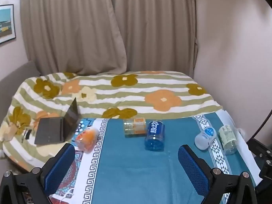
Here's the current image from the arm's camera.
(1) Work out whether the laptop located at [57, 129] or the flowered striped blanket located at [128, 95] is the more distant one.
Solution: The flowered striped blanket
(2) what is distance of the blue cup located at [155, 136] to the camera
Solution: ~36.1 centimeters
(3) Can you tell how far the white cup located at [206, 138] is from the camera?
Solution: ~33.4 centimeters
